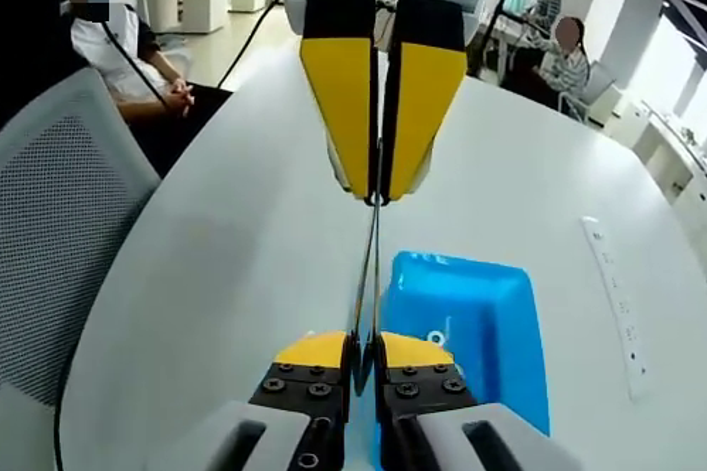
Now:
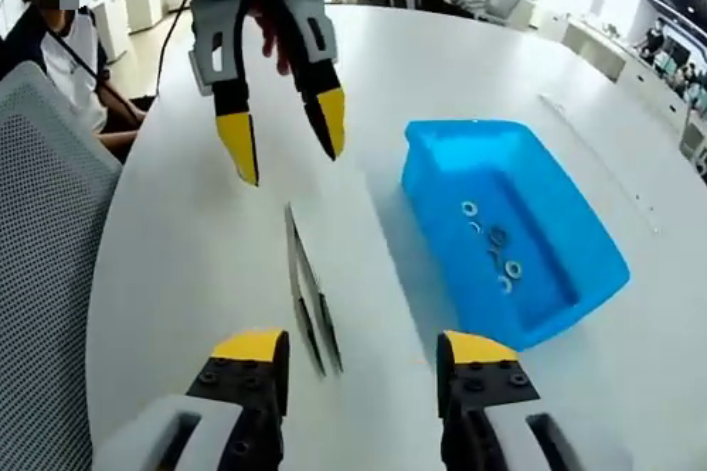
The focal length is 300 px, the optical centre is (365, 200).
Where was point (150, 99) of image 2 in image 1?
[225, 94]
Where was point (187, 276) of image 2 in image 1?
[176, 313]
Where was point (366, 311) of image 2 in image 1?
hidden
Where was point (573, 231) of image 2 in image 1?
[522, 398]
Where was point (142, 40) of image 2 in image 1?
[240, 21]
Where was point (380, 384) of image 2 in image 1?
hidden
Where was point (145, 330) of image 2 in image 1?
[131, 338]
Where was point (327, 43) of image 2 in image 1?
moved
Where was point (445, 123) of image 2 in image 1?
[439, 262]
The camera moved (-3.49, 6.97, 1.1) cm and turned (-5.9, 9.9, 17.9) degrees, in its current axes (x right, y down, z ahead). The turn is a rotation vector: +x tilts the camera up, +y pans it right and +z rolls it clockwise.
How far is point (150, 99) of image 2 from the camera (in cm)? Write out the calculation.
Match in image 1: (225, 94)
Lens distortion: too large to triangulate
Estimated depth ≈ 66.7 cm
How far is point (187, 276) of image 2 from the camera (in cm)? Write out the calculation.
Match in image 1: (176, 313)
Lens distortion: too large to triangulate
Estimated depth ≈ 16.7 cm
